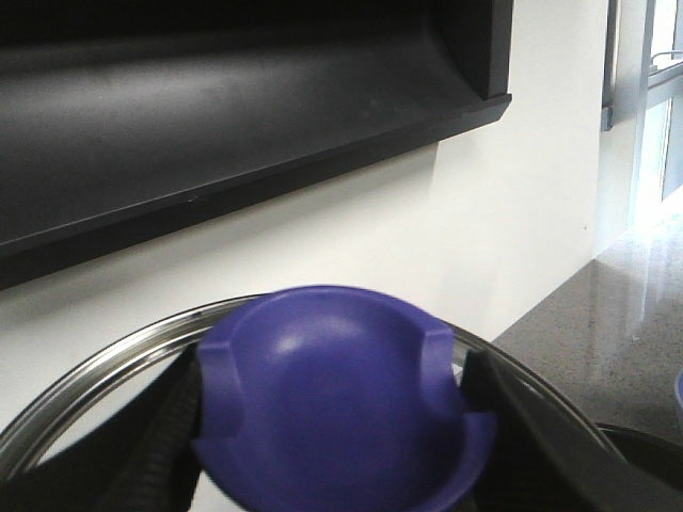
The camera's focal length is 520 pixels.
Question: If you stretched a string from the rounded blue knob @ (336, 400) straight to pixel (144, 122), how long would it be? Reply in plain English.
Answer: Estimated: 0.216m.

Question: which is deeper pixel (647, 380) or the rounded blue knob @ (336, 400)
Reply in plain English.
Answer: My answer is pixel (647, 380).

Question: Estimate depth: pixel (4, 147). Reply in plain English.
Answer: It's about 0.236m away.

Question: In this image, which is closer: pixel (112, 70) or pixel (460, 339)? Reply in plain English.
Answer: It's pixel (460, 339).

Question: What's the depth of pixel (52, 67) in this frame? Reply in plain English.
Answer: It's about 0.257m away.

